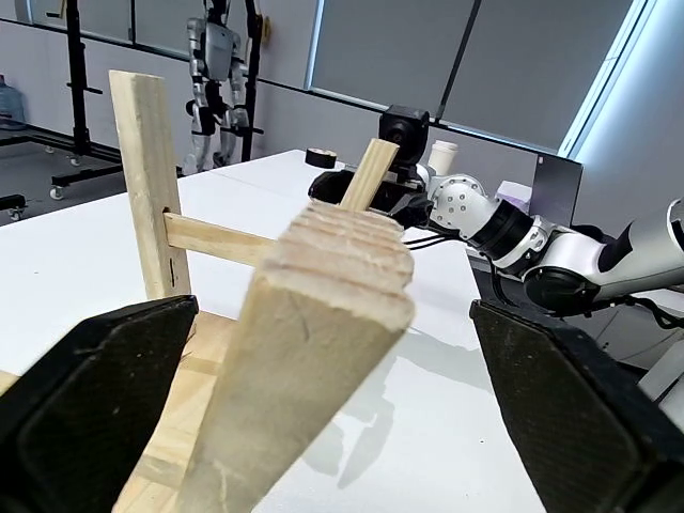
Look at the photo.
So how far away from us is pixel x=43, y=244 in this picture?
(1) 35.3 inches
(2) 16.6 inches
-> (2)
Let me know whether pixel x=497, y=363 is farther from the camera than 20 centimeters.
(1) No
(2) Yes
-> (1)
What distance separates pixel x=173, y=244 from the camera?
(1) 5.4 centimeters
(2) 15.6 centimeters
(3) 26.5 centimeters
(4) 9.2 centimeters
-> (3)
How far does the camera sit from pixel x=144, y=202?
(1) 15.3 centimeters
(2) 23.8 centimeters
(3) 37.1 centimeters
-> (2)
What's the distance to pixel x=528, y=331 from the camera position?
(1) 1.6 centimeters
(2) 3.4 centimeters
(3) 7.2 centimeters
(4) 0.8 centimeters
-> (3)
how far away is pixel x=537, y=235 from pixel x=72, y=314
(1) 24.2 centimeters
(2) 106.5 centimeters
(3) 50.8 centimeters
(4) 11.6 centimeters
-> (3)
